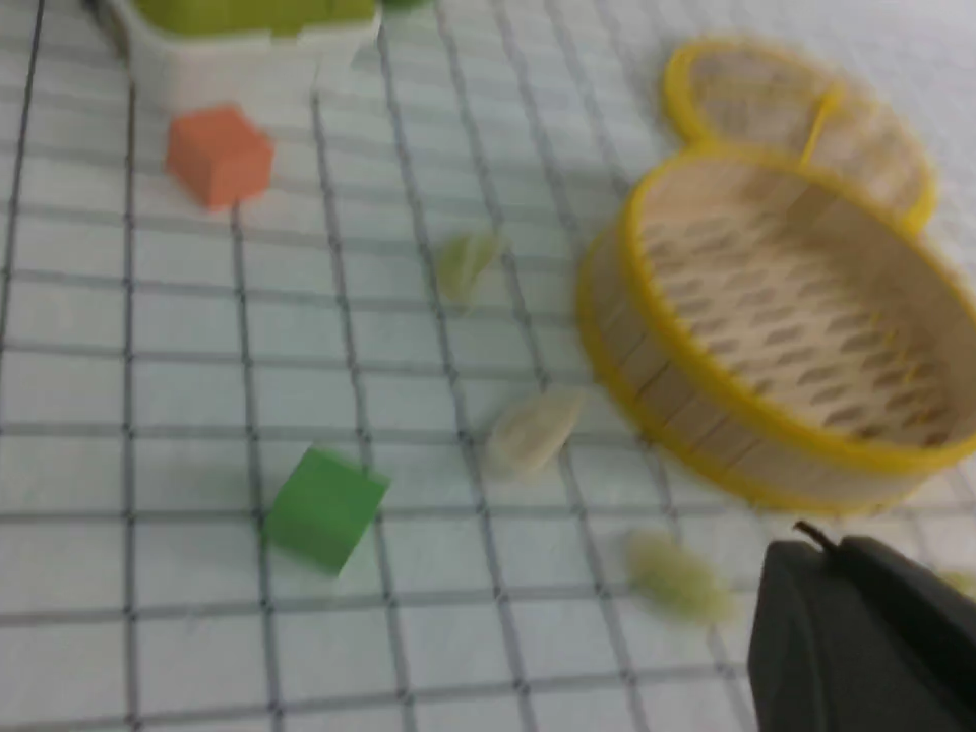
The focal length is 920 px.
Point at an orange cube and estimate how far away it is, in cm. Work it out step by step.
Position in the image: (218, 150)
Edge pixels: (180, 116), (257, 193)
Apparent size = √((257 − 180)² + (193 − 116)²) = 109 px
Actual size ≈ 5.0 cm
Distance = focal length × actual size ÷ apparent size = 920 × 5.0 ÷ 109 = 42.2 cm
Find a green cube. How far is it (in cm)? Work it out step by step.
Position in the image: (330, 494)
Edge pixels: (301, 555), (348, 459)
Apparent size = √((348 − 301)² + (555 − 459)²) = 107 px
Actual size ≈ 4.3 cm
Distance = focal length × actual size ÷ apparent size = 920 × 4.3 ÷ 107 = 37.0 cm
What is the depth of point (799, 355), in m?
0.486
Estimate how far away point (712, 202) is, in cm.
53.9
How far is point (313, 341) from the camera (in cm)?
42.2
